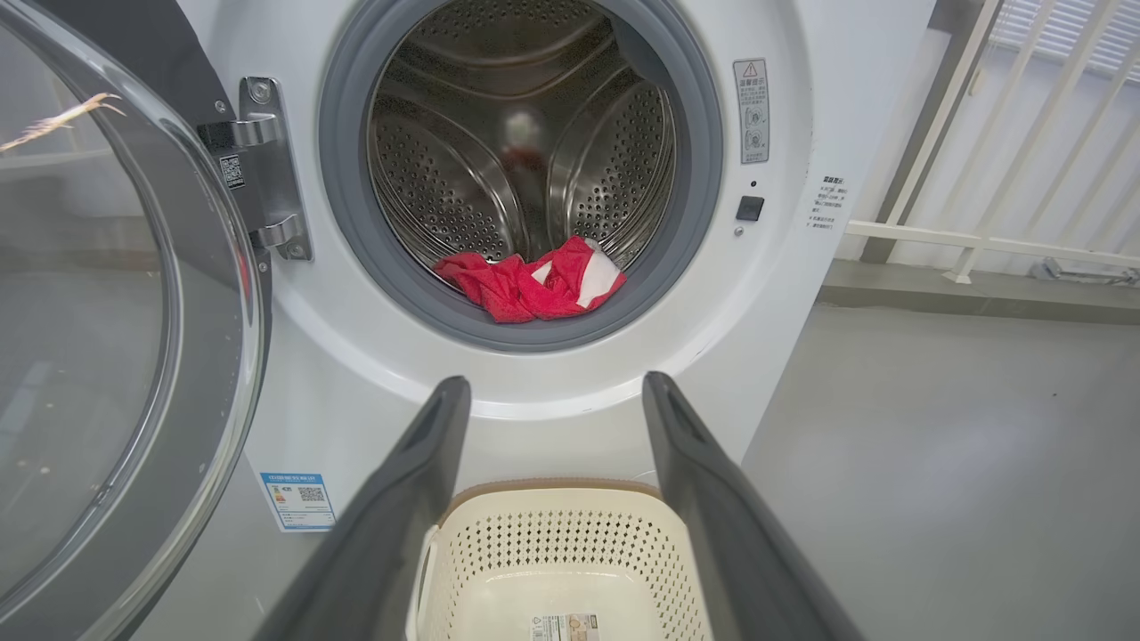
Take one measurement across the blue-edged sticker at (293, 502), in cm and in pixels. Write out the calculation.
True size ~ 7.3 cm
Endpoints: (270, 502), (329, 502)
Apparent size = 329 - 270 = 59 px
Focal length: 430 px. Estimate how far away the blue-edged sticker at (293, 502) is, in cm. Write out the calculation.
Distance from the camera = focal length * true size / apparent size = 430 * 7.3 / 59 = 53.2 cm
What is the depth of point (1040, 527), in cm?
72.2
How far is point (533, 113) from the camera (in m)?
0.630
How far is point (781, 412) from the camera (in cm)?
94.0
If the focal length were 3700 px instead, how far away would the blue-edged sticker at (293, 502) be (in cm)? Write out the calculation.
Distance from the camera = focal length * true size / apparent size = 3700 * 7.3 / 59 = 457.8 cm
